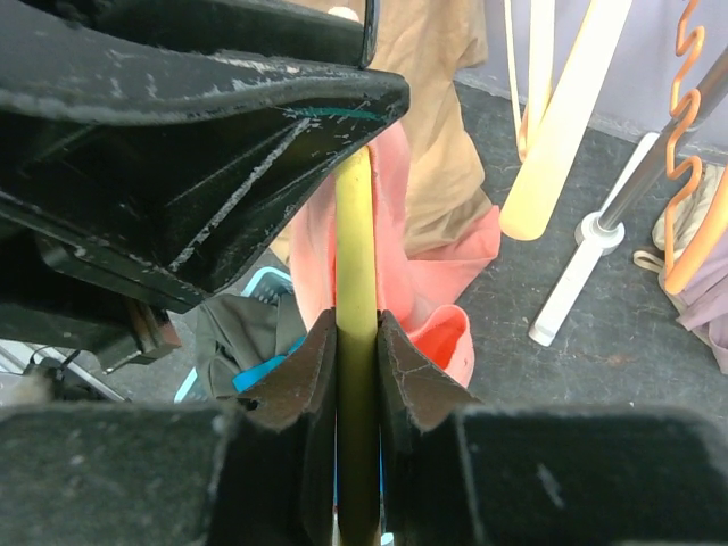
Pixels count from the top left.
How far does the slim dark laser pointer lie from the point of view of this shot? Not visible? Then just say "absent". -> absent
Distance from camera: which is greater, the spot at (x=356, y=63) or the spot at (x=647, y=58)? -> The spot at (x=647, y=58).
How far from the camera would you say the spot at (x=39, y=276) is? -> Around 3.6 in.
Where in the image can you see the rack post? Not visible? Then just say "absent". -> (x=580, y=267)
